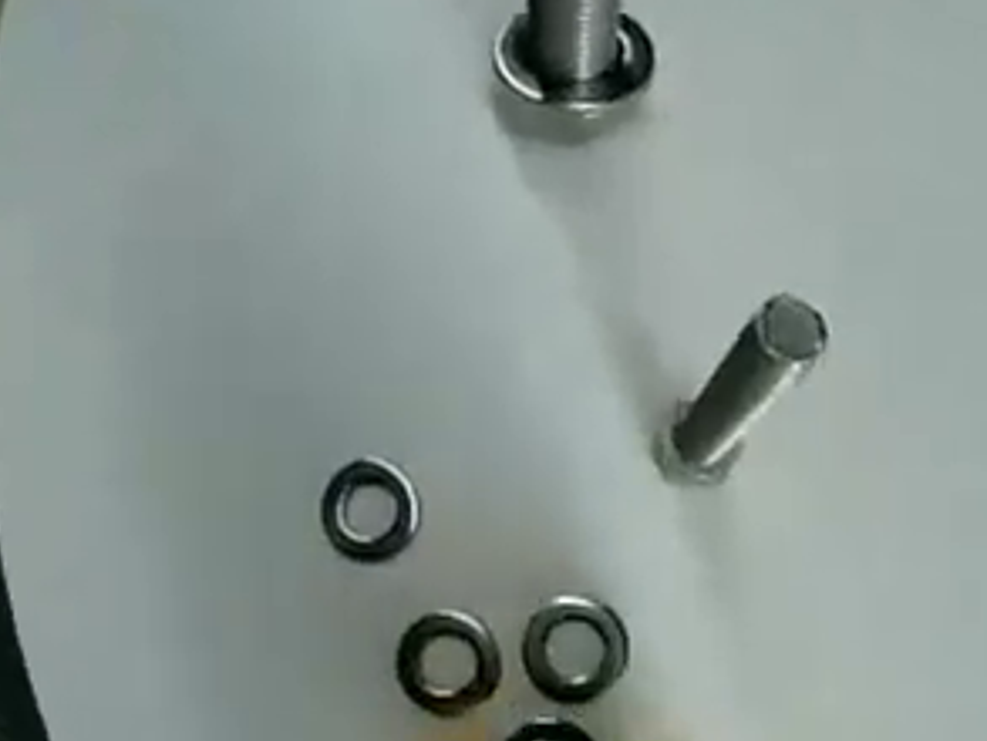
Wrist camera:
Query: How much distance separates the camera from the washer at (574, 611) in inches? A rough figure will do.
Result: Around 5 in.
Query: Does the washer at (574, 611) have a width larger than 0.32 in?
Result: Yes.
